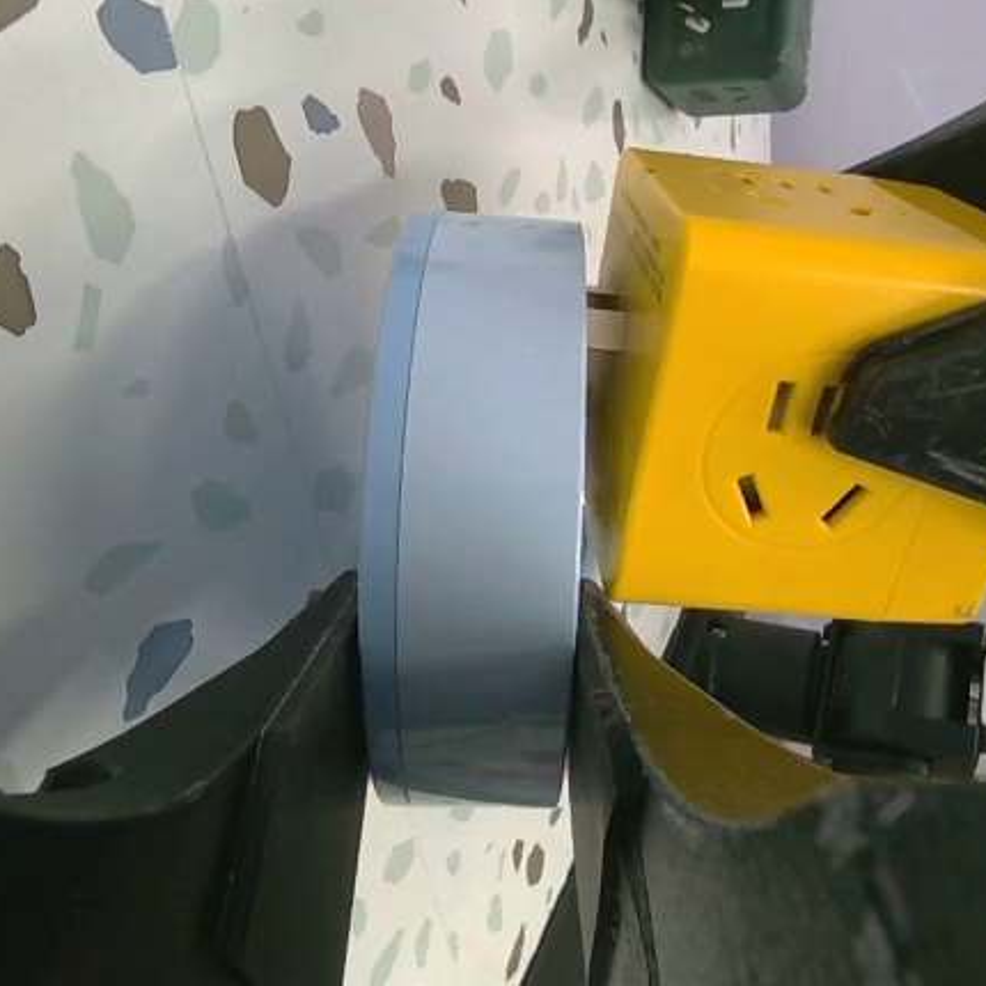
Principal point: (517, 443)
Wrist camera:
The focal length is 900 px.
[request] Using the camera axes x right, y down, z forward, what are the x, y, z coordinates of the blue plug in mm?
[reply] (-6, 2, 112)
[request] Compute the position of the prong relative to the camera in mm. Axis convention: x right, y down, z forward.
[reply] (14, -19, 137)
